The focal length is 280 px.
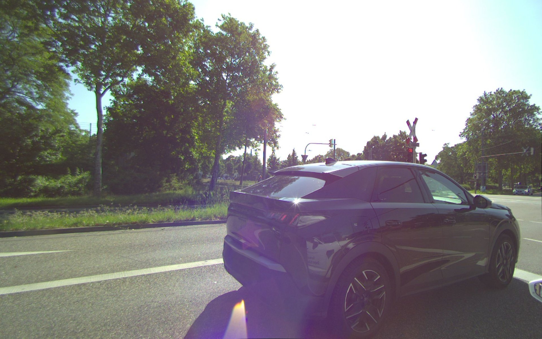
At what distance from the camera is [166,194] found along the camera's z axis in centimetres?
1616

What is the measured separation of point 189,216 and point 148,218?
1.09m

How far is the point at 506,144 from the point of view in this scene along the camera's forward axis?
153 ft

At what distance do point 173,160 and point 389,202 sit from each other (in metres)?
28.0

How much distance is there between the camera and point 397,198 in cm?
322

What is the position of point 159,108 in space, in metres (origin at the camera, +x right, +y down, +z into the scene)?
(-10.31, -5.52, 25.21)

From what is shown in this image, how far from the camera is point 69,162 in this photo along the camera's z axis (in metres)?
20.7

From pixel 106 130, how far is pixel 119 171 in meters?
6.86

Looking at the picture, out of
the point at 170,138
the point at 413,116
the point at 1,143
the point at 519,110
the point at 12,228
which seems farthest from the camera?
the point at 519,110

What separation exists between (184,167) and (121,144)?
288 inches

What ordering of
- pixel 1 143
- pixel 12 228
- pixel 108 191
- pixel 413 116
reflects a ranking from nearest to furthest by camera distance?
1. pixel 12 228
2. pixel 413 116
3. pixel 1 143
4. pixel 108 191

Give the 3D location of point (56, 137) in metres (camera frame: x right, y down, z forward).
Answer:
(-13.88, -2.09, 17.80)

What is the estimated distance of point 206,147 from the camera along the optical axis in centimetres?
4721

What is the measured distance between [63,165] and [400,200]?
948 inches

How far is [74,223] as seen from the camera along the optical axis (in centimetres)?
682

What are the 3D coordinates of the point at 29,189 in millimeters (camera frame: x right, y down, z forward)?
(-13469, 942, 15386)

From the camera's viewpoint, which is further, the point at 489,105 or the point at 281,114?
the point at 489,105

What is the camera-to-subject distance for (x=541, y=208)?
1438 cm

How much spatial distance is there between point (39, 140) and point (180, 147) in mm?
15552

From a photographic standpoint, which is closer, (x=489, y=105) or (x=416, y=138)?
(x=416, y=138)

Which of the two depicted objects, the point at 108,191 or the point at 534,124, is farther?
the point at 534,124

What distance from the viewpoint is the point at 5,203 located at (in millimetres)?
12361

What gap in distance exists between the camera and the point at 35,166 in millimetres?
19258
